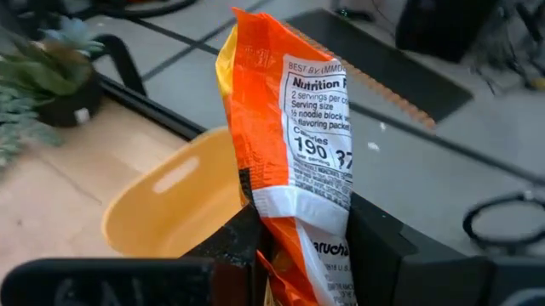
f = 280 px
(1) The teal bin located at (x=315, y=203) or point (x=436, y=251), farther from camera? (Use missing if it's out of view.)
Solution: missing
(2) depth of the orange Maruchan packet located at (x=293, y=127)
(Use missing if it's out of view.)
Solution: around 8.3 cm
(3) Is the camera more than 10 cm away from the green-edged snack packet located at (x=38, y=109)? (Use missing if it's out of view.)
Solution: missing
